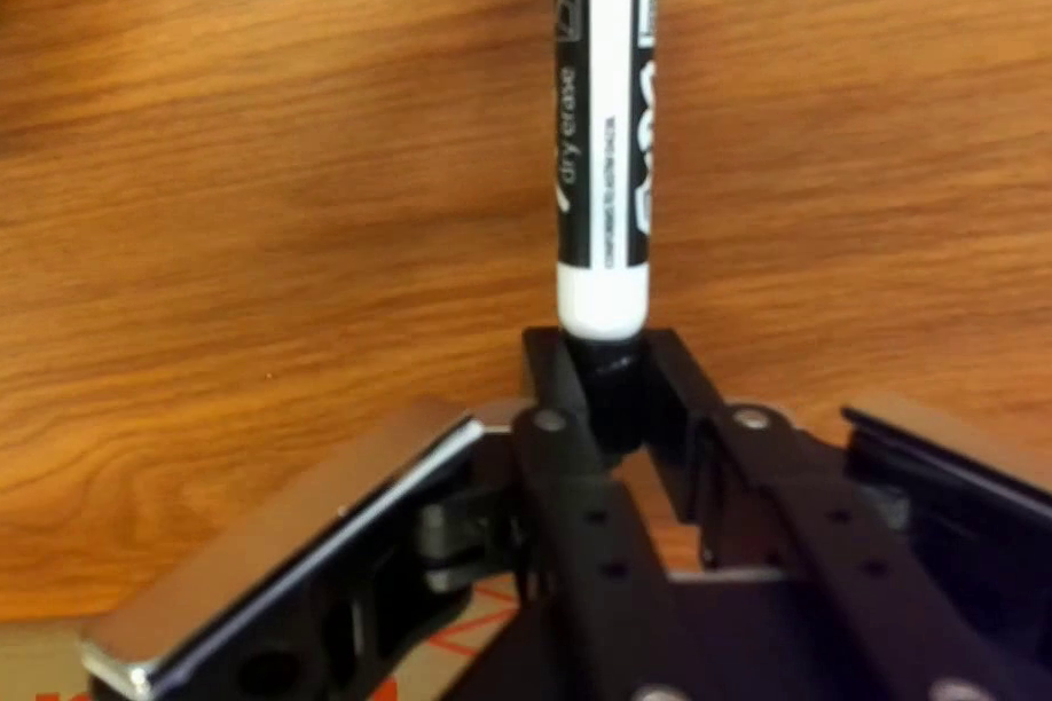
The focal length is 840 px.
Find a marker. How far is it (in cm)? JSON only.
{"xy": [607, 94], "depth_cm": 14.2}
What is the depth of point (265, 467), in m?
0.24
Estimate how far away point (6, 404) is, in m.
0.24
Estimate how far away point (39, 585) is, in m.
0.27
